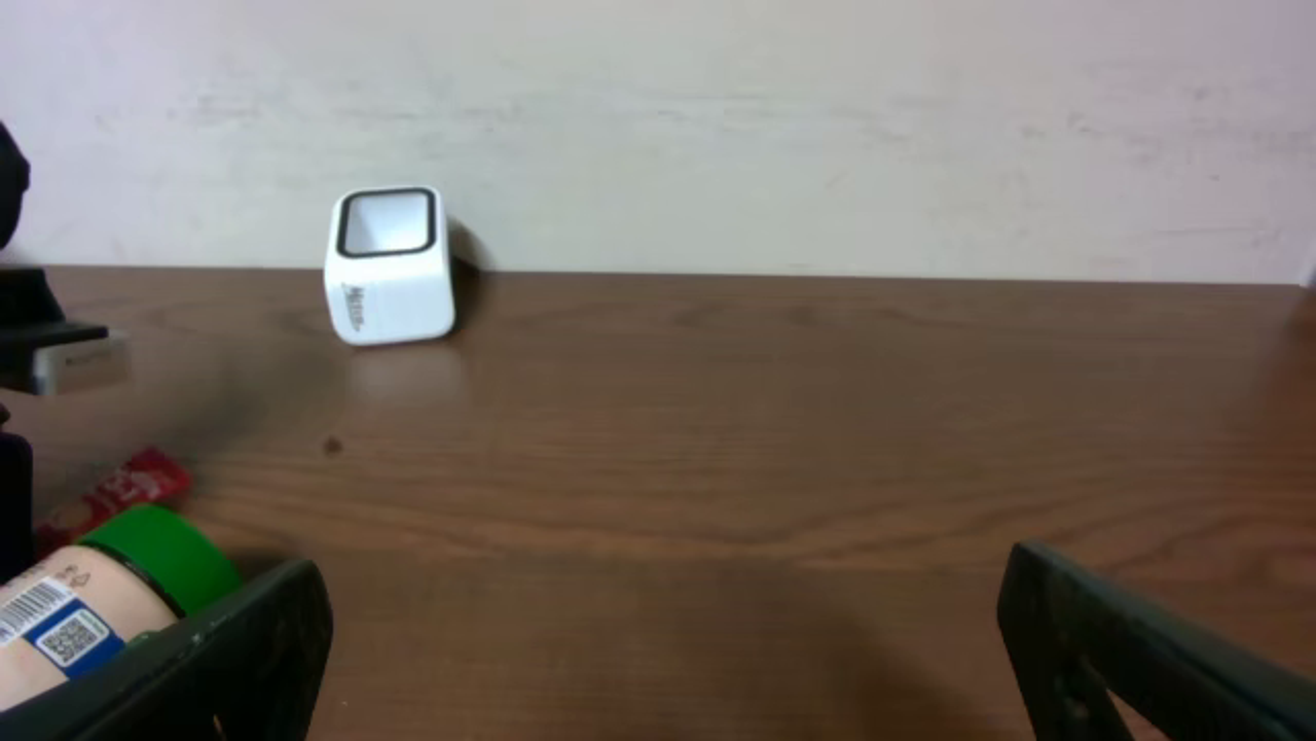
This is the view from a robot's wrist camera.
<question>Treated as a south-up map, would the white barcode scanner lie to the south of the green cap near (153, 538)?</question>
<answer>yes</answer>
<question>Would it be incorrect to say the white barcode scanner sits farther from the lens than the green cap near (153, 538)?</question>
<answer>no</answer>
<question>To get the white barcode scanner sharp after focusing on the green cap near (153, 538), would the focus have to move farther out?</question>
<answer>yes</answer>
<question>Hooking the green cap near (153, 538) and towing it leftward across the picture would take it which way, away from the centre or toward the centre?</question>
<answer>away from the centre</answer>
